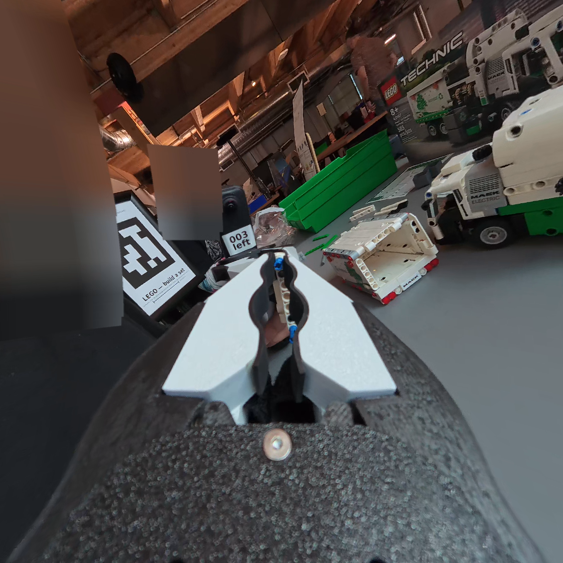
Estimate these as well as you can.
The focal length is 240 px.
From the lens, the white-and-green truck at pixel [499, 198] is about 0.188 m away.
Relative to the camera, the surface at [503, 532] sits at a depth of 0.041 m.
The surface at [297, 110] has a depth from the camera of 1.239 m.
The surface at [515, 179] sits 0.173 m from the camera.
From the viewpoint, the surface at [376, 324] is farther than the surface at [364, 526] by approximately 0.045 m.
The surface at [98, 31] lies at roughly 2.834 m from the camera.
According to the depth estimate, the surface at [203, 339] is 0.079 m from the camera.
